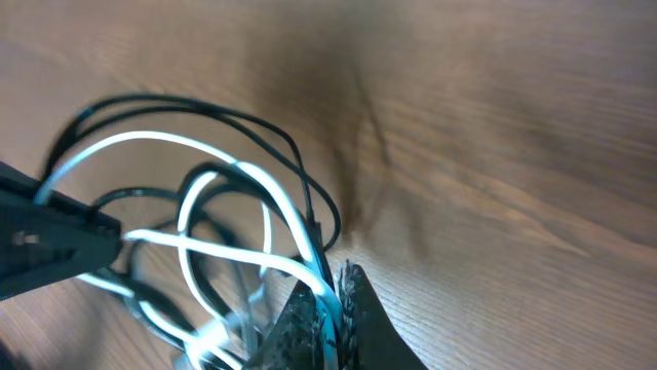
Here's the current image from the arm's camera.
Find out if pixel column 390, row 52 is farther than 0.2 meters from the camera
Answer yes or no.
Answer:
Yes
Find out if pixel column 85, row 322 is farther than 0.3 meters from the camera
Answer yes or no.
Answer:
Yes
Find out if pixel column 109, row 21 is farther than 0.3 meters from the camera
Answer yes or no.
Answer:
Yes
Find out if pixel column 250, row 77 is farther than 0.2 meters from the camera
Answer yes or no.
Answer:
Yes
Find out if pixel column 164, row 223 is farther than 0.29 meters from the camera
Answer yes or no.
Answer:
Yes
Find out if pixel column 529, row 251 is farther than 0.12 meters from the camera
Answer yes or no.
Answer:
Yes
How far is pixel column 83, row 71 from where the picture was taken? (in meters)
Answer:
0.504 meters
